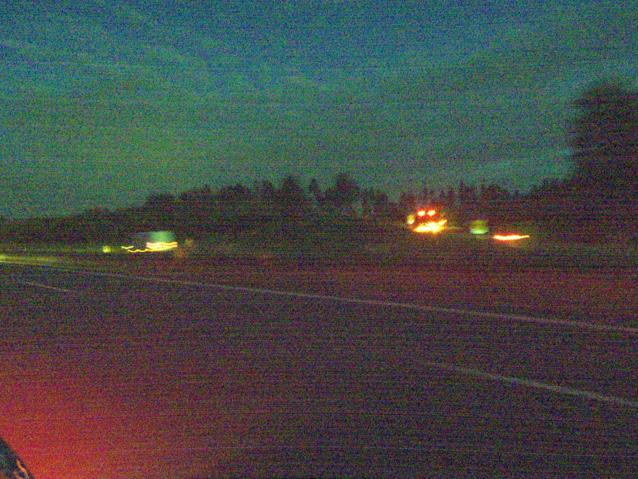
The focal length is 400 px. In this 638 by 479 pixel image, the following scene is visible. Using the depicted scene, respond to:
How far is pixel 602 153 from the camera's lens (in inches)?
1772

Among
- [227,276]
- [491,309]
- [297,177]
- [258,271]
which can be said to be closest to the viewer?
[491,309]

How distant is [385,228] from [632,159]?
25967 millimetres

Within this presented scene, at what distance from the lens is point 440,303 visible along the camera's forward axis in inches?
360

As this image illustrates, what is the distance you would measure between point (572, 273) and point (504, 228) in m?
61.2

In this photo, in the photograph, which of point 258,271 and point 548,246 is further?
point 548,246

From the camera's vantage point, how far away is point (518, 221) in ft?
221

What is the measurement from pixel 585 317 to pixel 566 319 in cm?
46

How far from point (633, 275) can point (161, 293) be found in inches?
440

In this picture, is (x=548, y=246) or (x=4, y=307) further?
(x=548, y=246)

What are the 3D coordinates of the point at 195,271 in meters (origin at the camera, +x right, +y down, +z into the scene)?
(-5.17, 1.30, 16.49)

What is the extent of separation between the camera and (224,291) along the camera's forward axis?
38.2 feet

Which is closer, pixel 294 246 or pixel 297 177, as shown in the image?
pixel 294 246

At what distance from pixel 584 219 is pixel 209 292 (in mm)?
48724

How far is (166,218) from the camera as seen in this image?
77.2m

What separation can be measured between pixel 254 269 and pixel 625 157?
45.2 m

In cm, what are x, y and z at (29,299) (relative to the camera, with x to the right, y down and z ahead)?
(-805, 162, 1076)

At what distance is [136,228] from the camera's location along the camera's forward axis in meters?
78.5

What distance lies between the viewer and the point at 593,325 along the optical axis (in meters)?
6.56

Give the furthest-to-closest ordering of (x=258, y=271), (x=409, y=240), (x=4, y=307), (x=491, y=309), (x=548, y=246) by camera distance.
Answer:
1. (x=409, y=240)
2. (x=548, y=246)
3. (x=258, y=271)
4. (x=4, y=307)
5. (x=491, y=309)

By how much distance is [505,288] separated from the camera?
8923 mm

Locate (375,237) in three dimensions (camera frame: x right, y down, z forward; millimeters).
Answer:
(5324, -164, 38310)

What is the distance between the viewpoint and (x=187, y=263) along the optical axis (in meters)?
17.0
